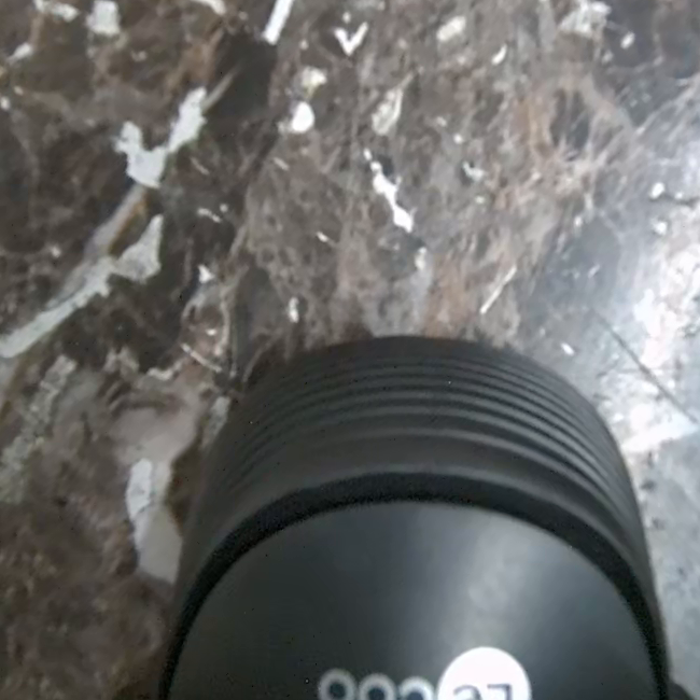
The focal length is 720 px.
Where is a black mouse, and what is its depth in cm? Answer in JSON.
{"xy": [408, 540], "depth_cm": 7.1}
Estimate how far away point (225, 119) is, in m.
0.102
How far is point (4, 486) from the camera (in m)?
0.099
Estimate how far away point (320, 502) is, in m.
0.072
